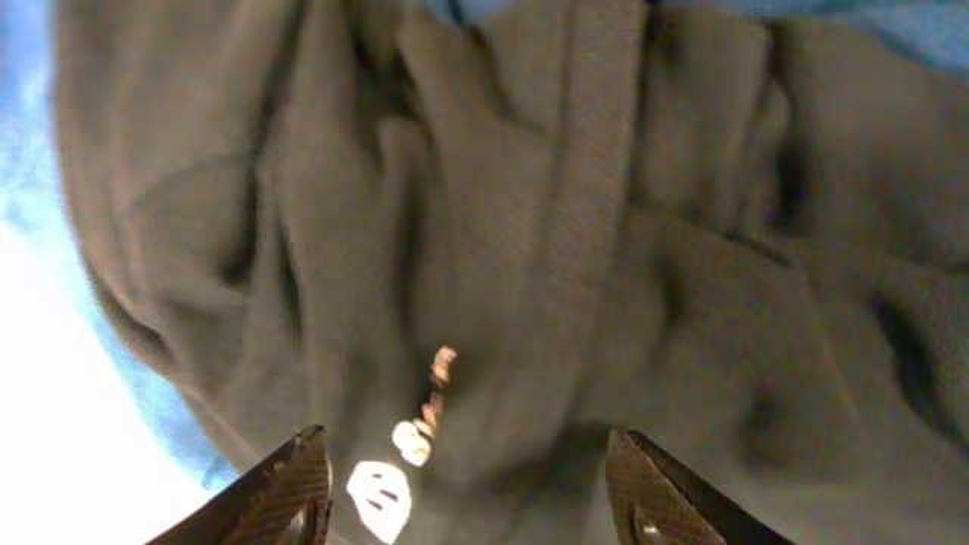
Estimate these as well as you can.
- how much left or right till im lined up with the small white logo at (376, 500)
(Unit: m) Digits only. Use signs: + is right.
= -0.024
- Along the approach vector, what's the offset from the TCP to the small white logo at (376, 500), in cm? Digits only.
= 1.1
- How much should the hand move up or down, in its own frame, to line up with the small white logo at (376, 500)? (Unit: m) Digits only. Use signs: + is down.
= 0.026
